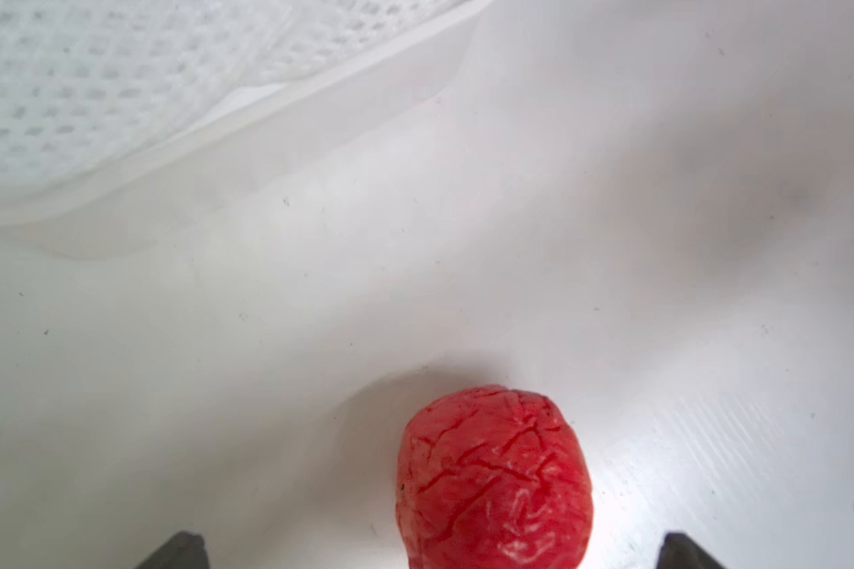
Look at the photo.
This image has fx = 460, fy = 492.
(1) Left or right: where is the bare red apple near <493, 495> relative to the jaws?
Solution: Right.
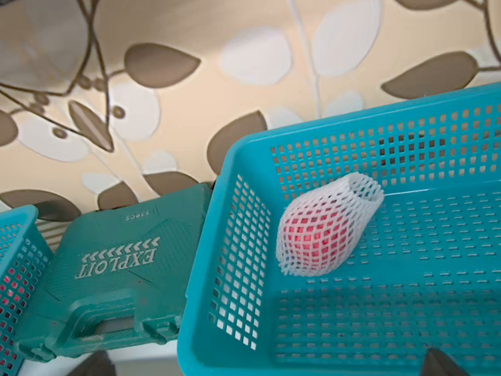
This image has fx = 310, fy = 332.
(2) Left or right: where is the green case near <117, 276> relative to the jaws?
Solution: Left.
